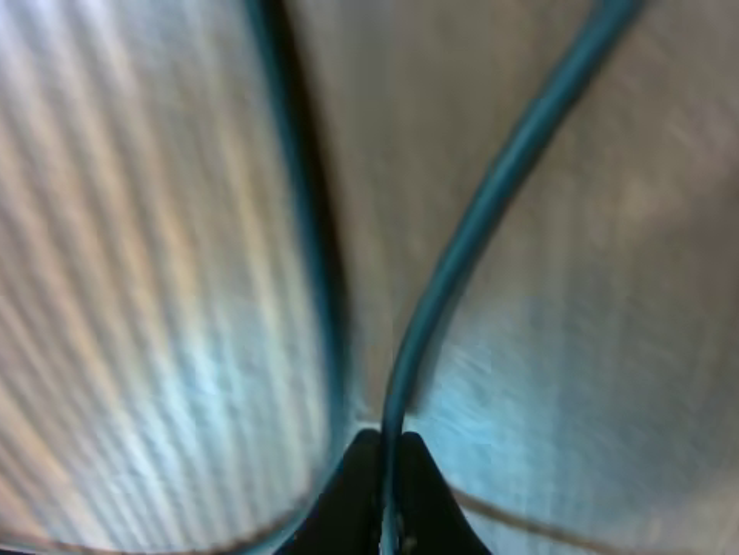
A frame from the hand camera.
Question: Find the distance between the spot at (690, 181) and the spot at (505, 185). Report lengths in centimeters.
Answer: 2.6 centimeters

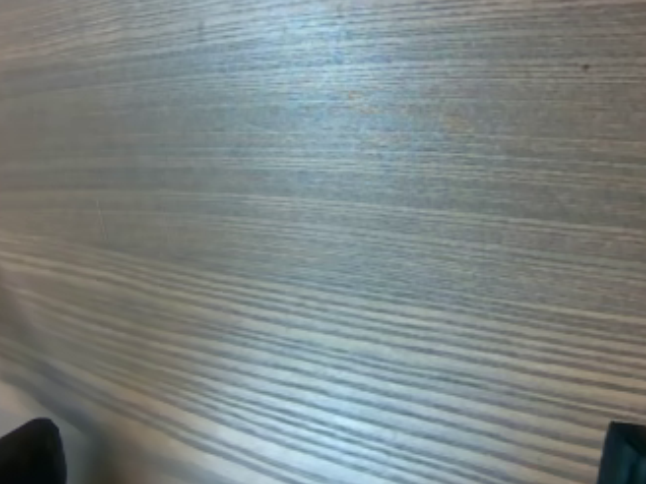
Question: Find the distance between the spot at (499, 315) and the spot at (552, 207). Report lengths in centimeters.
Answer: 5.3 centimeters

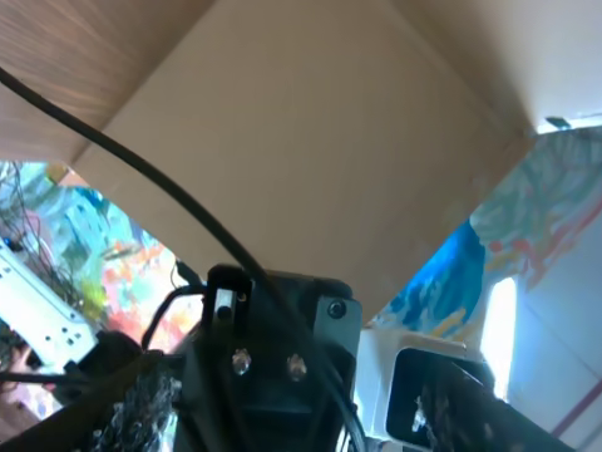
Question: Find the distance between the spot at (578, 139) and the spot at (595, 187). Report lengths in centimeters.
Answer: 31.8 centimeters

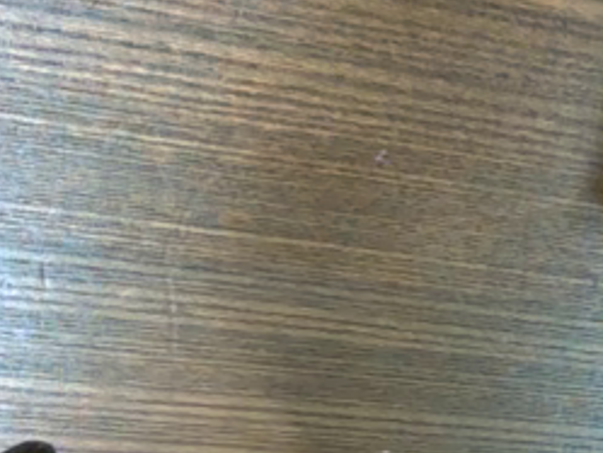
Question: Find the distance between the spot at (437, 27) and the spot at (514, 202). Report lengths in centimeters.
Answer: 3.3 centimeters

